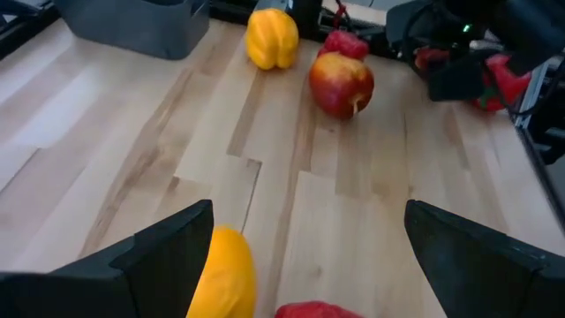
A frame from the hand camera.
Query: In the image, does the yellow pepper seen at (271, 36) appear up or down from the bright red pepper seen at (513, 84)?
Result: up
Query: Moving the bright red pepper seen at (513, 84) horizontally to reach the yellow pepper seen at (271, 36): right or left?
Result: left
